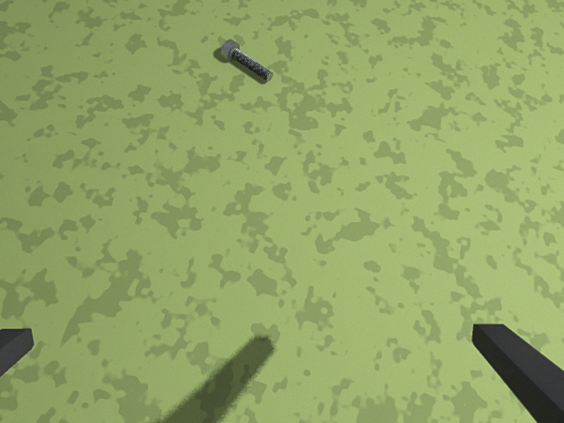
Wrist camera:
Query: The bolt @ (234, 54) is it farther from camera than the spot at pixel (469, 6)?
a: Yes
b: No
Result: b
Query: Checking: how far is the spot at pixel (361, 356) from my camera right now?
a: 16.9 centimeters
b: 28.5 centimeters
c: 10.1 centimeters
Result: a
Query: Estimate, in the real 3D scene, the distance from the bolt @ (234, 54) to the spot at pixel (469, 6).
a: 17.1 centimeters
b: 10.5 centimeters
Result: a
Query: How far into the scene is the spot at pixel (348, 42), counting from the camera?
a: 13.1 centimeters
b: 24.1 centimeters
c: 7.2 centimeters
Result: b
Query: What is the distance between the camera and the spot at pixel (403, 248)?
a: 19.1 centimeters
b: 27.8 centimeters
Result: a
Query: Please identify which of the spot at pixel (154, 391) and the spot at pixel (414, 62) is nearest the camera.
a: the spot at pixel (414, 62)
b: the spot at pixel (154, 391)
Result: b
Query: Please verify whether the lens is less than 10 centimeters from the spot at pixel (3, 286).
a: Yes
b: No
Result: b
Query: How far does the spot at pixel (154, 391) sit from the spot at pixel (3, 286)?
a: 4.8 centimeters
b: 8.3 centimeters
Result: b
